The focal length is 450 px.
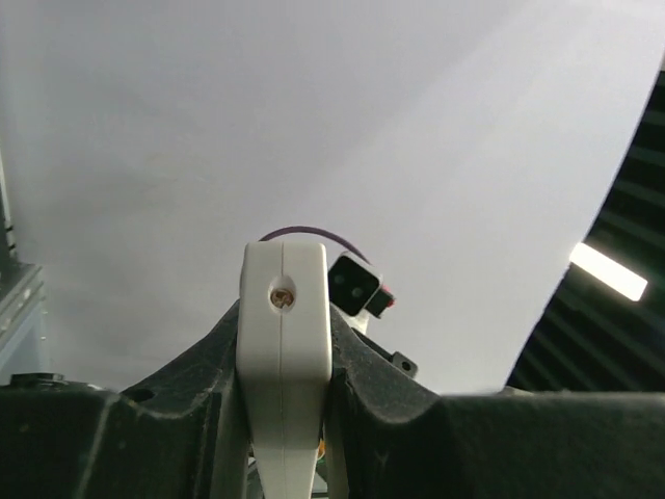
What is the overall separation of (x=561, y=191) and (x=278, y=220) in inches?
18.96

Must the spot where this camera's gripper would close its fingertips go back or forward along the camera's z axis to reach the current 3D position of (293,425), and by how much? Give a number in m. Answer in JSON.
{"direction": "back", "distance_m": 0.043}

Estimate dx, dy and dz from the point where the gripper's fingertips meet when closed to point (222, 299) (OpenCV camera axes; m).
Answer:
(-0.179, 0.070, 0.635)

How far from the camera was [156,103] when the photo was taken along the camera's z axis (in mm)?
629

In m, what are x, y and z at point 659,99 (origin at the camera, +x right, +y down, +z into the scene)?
(1.440, -0.664, 2.106)

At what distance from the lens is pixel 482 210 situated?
2.586ft

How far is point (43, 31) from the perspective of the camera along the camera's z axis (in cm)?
56.7

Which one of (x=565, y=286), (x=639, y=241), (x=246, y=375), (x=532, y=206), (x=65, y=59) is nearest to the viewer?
(x=246, y=375)

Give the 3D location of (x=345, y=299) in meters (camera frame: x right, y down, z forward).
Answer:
(0.010, 0.042, 0.378)

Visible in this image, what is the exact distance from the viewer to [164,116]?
639 mm

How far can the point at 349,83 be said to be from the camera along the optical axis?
26.08 inches

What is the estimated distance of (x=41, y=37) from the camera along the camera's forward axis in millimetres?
570

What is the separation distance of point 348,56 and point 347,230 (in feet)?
0.885

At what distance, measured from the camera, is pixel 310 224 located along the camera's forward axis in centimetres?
74.8

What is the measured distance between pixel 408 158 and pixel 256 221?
264 mm

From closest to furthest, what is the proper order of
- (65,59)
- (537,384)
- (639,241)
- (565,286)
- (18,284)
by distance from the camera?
(65,59) < (18,284) < (639,241) < (565,286) < (537,384)

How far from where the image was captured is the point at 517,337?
0.941 meters

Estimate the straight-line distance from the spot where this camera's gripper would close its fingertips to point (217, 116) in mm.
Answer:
568

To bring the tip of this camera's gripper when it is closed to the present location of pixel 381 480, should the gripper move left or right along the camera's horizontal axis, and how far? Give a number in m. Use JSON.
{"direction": "right", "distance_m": 0.022}

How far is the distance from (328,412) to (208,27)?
62.5cm

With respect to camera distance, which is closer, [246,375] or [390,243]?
[246,375]

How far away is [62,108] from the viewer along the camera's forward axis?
609 mm

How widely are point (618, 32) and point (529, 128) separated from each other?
0.564 ft

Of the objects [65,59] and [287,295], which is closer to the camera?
[287,295]

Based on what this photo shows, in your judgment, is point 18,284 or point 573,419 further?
point 18,284

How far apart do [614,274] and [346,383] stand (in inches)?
99.76

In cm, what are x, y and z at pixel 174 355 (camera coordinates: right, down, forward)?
(-29.7, 19.8, 81.7)
